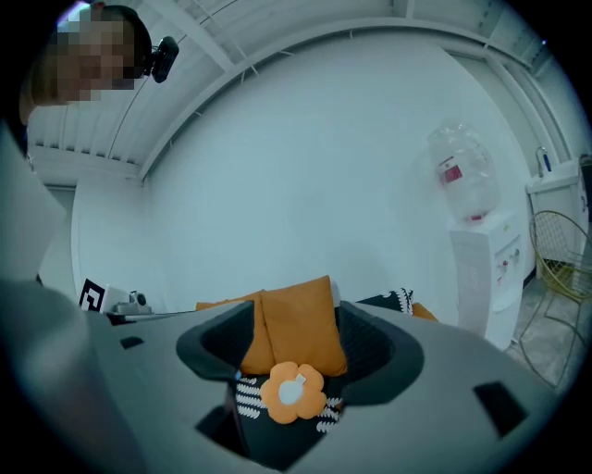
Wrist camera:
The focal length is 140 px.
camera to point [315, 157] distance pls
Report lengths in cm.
73.0
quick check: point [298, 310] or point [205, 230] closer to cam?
point [298, 310]
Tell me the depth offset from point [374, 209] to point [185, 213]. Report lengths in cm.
44.4
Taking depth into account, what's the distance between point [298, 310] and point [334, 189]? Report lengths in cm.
63.6
